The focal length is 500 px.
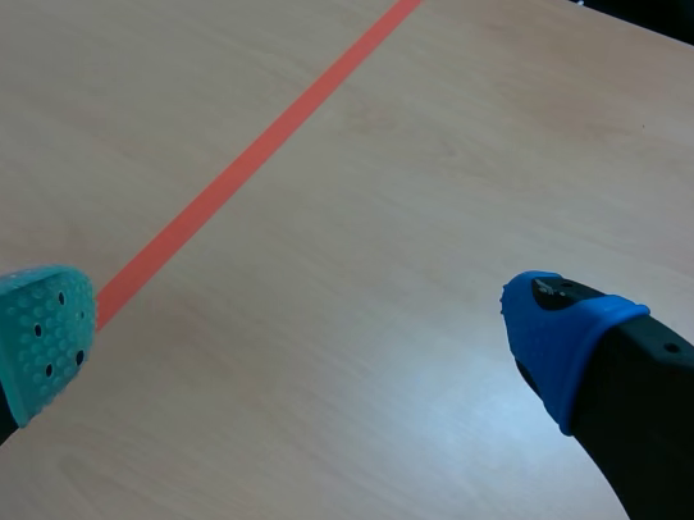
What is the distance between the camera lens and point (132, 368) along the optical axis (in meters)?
0.298

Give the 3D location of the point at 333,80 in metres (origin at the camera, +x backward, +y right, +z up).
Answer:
(-0.460, -0.012, 0.163)

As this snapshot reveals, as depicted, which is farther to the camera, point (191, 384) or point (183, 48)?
point (183, 48)

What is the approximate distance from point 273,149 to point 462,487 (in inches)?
11.11

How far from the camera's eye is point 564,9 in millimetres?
554

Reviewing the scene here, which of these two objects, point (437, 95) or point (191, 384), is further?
point (437, 95)

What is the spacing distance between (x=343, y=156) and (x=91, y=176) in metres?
0.194

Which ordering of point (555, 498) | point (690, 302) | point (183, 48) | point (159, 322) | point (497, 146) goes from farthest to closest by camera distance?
point (183, 48) > point (497, 146) > point (690, 302) > point (159, 322) > point (555, 498)

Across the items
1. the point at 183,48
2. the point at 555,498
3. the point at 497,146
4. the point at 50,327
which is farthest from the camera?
the point at 183,48

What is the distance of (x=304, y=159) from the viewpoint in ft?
1.323

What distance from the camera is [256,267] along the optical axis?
34.5 centimetres

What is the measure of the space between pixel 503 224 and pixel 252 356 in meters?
0.212

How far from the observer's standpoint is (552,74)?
0.490 m

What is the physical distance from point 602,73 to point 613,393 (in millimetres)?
511

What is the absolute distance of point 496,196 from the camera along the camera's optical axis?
0.399m

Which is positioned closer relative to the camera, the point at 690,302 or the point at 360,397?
the point at 360,397

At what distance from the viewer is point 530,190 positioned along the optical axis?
15.97 inches

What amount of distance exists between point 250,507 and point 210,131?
287 millimetres

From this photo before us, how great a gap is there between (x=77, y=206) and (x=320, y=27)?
0.293 meters

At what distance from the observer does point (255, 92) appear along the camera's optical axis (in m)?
0.442

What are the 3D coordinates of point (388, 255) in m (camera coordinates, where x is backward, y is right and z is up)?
(-0.360, 0.030, 0.003)

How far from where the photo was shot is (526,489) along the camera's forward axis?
27.8 centimetres

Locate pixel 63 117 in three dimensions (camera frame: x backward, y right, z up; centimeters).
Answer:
(-40.7, -23.1, 11.6)
